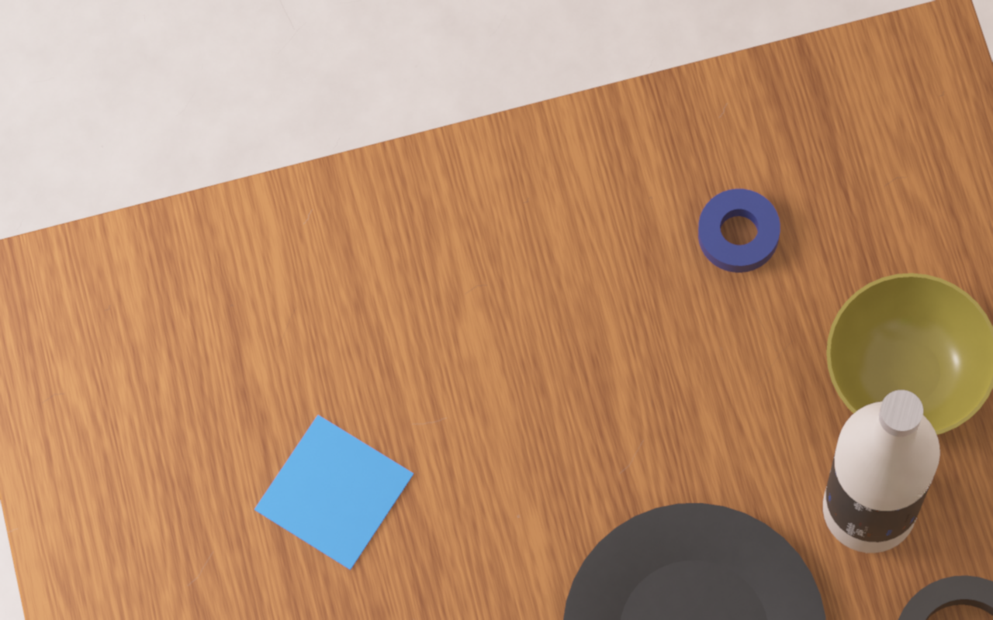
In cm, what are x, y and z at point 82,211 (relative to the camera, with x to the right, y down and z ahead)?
(-47.1, -11.2, 320.4)

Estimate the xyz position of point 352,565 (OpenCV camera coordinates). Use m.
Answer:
(-0.117, 0.208, 2.286)

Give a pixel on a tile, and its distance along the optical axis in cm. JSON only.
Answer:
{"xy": [333, 492], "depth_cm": 230.5}

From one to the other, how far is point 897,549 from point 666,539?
186 mm

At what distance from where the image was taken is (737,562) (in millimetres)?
2266

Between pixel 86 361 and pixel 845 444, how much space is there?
2.155 ft

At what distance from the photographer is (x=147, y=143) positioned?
3224 millimetres

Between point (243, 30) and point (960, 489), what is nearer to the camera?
point (960, 489)

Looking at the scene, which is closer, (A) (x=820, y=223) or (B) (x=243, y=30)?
(A) (x=820, y=223)

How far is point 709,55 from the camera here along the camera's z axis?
3221mm

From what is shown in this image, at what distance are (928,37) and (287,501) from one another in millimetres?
672

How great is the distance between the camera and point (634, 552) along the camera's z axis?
226.9 cm

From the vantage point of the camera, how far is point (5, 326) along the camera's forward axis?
2.36m

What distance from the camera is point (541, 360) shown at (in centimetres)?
233.2

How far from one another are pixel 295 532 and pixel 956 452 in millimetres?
542

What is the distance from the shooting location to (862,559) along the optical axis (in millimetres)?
2268

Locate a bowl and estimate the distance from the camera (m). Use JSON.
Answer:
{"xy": [913, 348], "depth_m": 2.314}

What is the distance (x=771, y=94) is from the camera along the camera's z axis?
2.39 metres
